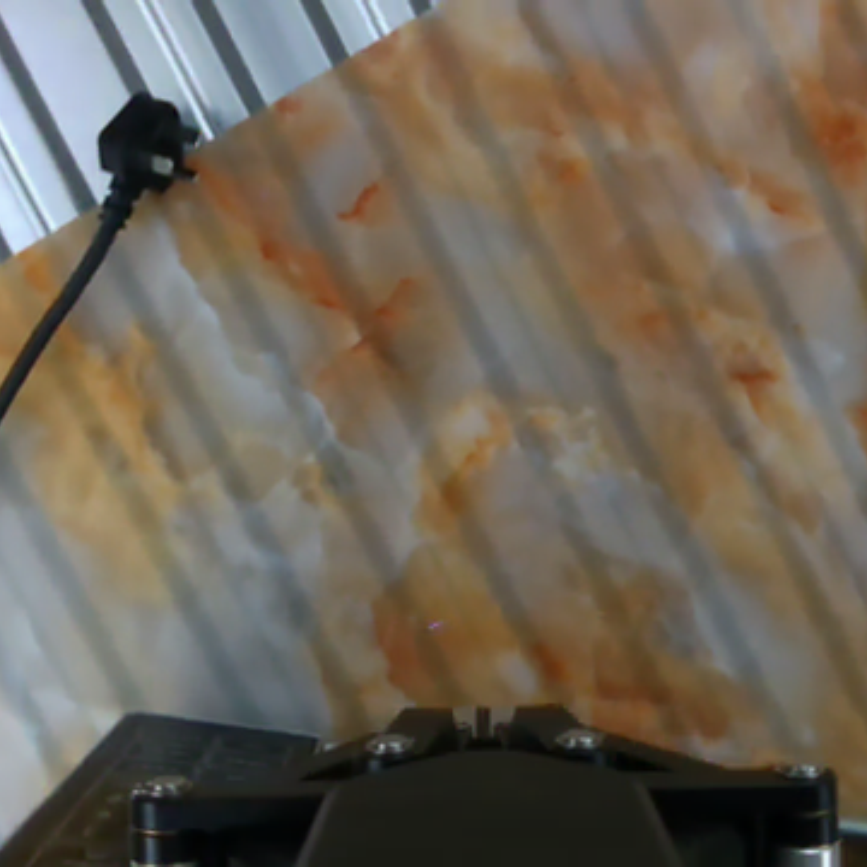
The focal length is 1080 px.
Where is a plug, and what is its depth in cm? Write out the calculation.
Position in the image: (148, 140)
Edges: (128, 103), (166, 186)
Size in the image = √((166 − 128)² + (186 − 103)²) = 91 px
Physical size ≈ 3.4 cm
Distance from the camera = focal length × physical size / size in the image = 1080 × 3.4 / 91 = 40.4 cm
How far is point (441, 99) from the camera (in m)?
0.456
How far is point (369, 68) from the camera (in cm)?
45.4
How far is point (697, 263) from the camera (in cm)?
46.7
